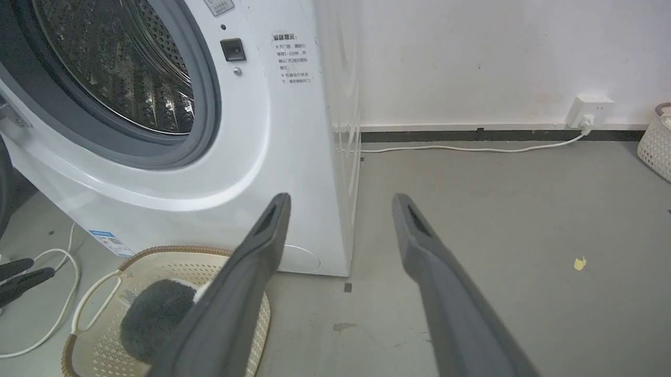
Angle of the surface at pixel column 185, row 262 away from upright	10 degrees
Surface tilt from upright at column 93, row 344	3 degrees
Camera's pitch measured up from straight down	45 degrees
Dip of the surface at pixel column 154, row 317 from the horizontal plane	21 degrees
